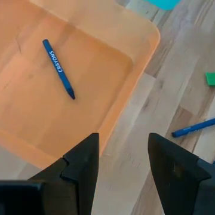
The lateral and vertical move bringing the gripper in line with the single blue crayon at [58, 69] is 0.075 metres to the left and 0.019 metres up.
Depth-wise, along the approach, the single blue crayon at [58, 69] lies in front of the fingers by 0.153 metres.
